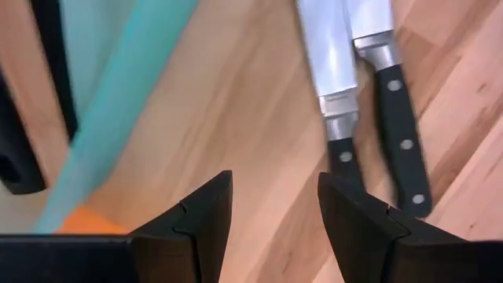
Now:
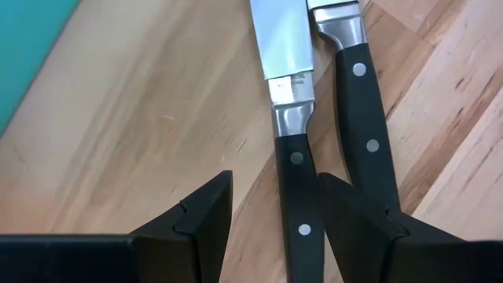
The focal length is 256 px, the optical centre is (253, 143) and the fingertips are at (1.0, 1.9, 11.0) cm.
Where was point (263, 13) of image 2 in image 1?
[315, 46]
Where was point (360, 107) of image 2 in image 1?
[395, 115]
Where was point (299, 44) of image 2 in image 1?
[344, 68]
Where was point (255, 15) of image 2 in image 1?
[309, 47]
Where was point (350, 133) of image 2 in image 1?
[388, 135]
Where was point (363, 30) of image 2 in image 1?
[395, 53]
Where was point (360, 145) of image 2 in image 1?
[395, 144]
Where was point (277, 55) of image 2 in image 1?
[327, 77]
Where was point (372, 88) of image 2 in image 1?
[403, 99]
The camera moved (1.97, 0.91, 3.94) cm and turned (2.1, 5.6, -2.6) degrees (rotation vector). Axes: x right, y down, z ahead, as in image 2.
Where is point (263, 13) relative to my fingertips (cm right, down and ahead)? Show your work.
Match in image 1: (315, 46)
Lens distortion: small
Without the rotation = (315, 46) rotated by (-2.1, -5.6, 2.6) degrees = (292, 61)
Disparity in y = 61 - 13 = 48 px
Pixels from centre = 61 - 143 = -82 px
Depth = (focal length * move down - pixels from centre * move ahead) / disparity = (256 * 0.91 - (-82) * 3.94) / 48 = (232.96 - (-323.08)) / 48 = 556.04 / 48 = 11.6 cm
Right of the camera = (x - centre x) * depth / focal length = (263 - 253) * 11.6 / 256 = 0.5 cm
Down from the camera = (y - centre y) * depth / focal length = (13 - 143) * 11.6 / 256 = -5.9 cm
From the fingertips = (right, down, depth) - fingertips = (0.5, -5.9, 11.6) - (1.0, 1.9, 11.0) = (-0.5, -7.8, 0.6) cm
Between the fingers? no
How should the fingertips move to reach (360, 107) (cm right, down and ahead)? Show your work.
Match in image 1: (395, 115)
Lens distortion: small
Without the rotation = (395, 115) rotated by (-2.1, -5.6, 2.6) degrees = (364, 131)
Disparity in y = 131 - 107 = 24 px
Pixels from centre = 131 - 143 = -12 px
Depth = (focal length * move down - pixels from centre * move ahead) / disparity = (256 * 0.91 - (-12) * 3.94) / 24 = (232.96 - (-47.28)) / 24 = 280.24 / 24 = 11.7 cm
Right of the camera = (x - centre x) * depth / focal length = (360 - 253) * 11.7 / 256 = 4.9 cm
Down from the camera = (y - centre y) * depth / focal length = (107 - 143) * 11.7 / 256 = -1.6 cm
From the fingertips = (right, down, depth) - fingertips = (4.9, -1.6, 11.7) - (1.0, 1.9, 11.0) = (3.9, -3.5, 0.7) cm
Between the fingers? no
